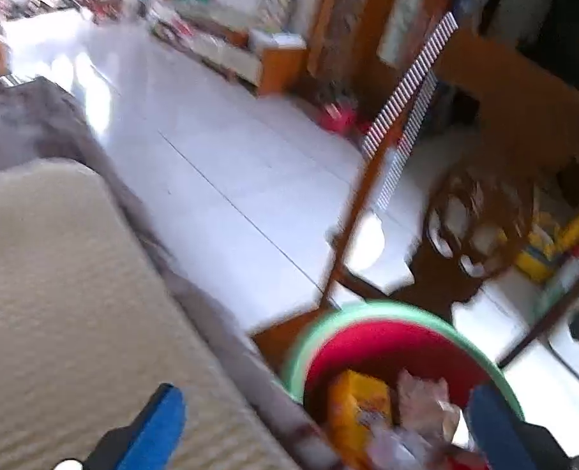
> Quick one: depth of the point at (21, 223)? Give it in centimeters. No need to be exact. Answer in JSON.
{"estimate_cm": 29}
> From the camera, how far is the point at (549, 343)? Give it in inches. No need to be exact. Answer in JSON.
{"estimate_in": 53}
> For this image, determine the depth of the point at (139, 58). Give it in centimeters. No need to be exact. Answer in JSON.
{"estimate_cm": 294}
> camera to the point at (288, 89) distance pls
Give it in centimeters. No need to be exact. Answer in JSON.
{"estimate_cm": 270}
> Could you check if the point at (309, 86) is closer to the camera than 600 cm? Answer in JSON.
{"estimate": true}
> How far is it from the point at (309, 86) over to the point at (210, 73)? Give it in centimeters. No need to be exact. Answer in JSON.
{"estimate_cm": 81}
